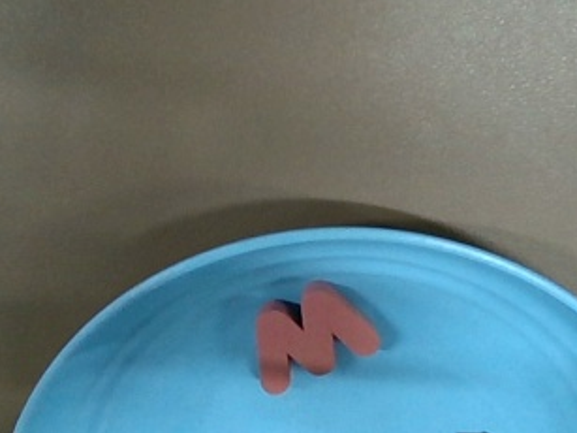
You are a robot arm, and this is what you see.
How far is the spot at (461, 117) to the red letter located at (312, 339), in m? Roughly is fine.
The actual distance between the spot at (461, 117) and the red letter located at (312, 339) is close to 0.07 m.

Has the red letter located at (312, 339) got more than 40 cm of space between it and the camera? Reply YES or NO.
NO

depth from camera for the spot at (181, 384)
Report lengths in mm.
The spot at (181, 384) is at a depth of 216 mm.

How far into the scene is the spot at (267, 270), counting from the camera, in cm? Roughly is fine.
Measured from the camera, the spot at (267, 270) is 20 cm away.

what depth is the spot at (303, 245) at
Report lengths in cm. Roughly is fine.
The estimated depth of the spot at (303, 245) from the camera is 19 cm.

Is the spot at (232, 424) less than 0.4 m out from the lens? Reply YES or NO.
YES

